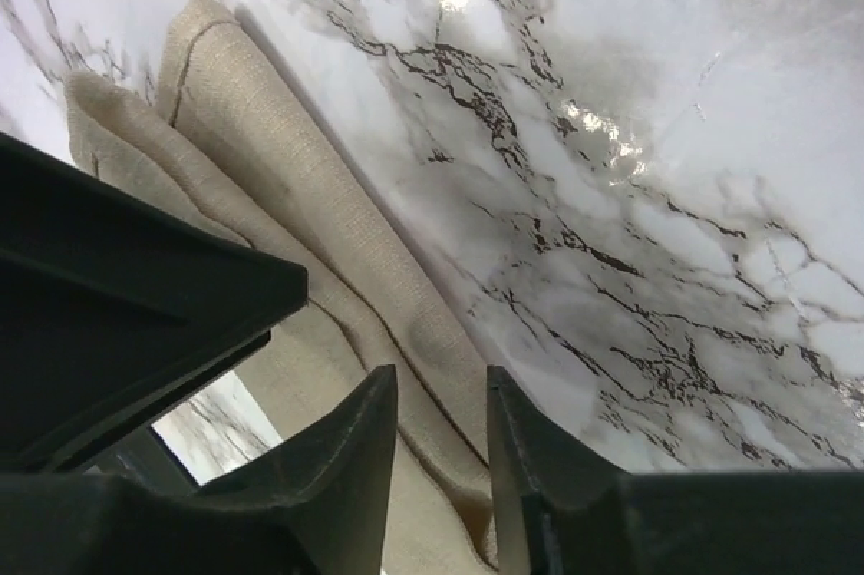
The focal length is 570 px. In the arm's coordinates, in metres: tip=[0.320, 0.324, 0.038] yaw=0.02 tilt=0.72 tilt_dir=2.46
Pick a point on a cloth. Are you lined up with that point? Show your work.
Cloth: at (429, 343)
Where the gripper would land if lowered straight down: (466, 357)
Error right in the image ≈ -0.011 m
Error up in the image ≈ 0.003 m
Image right, in the arm's axes = (cos(yaw), sin(yaw)) = (cos(0.02), sin(0.02)) = (1.000, 0.020)
Image up, in the arm's axes = (-sin(yaw), cos(yaw)) = (-0.020, 1.000)
Move = error right × image right + error up × image up = -0.011 × (1.000, 0.020) + 0.003 × (-0.020, 1.000) = (-0.011, 0.003) m
New position = tip + move = (0.320, 0.324) + (-0.011, 0.003) = (0.309, 0.327) m
Length of the move = √((-0.011)² + 0.003²) = 0.011 m
Lined up (within 0.02 m)? 0.011 < 0.02, so yes
